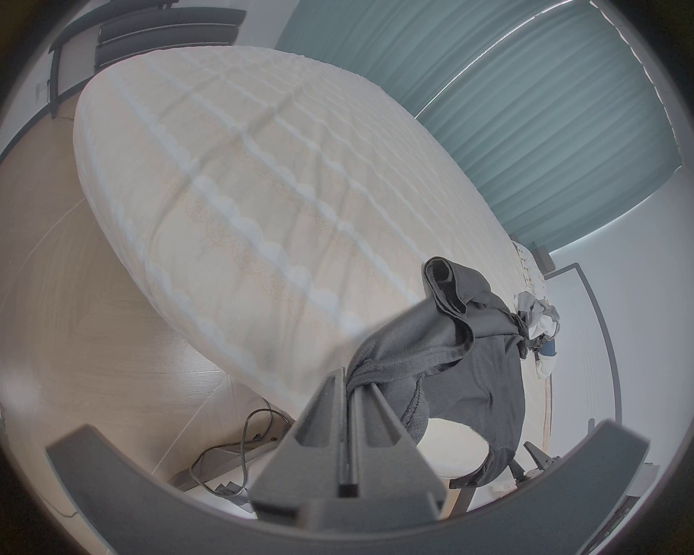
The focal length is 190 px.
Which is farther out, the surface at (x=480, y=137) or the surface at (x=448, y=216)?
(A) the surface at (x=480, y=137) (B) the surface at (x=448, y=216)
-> A
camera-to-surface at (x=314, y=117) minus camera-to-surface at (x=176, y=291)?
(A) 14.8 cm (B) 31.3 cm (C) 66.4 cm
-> A
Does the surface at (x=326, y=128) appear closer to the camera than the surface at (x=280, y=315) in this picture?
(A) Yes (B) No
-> B
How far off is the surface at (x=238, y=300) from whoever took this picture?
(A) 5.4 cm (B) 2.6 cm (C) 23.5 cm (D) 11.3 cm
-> D
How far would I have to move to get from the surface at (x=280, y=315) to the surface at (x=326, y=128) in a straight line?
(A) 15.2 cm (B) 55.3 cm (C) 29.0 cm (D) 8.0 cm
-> C
